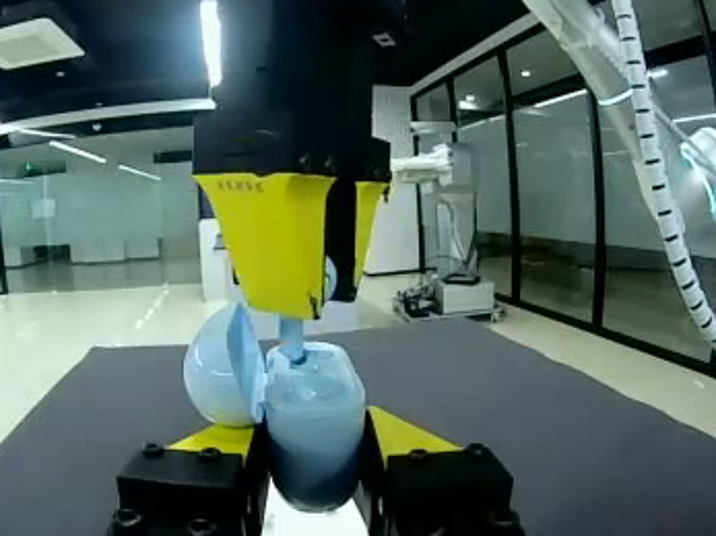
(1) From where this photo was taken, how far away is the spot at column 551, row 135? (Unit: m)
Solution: 3.110 metres
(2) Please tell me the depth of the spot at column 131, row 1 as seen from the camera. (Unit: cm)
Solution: 248.1 centimetres
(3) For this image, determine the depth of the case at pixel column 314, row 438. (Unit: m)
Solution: 0.100 metres
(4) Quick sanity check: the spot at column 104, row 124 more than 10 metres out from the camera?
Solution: no
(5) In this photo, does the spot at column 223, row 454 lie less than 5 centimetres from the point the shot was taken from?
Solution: no
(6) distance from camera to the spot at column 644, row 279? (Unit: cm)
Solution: 242.2 centimetres
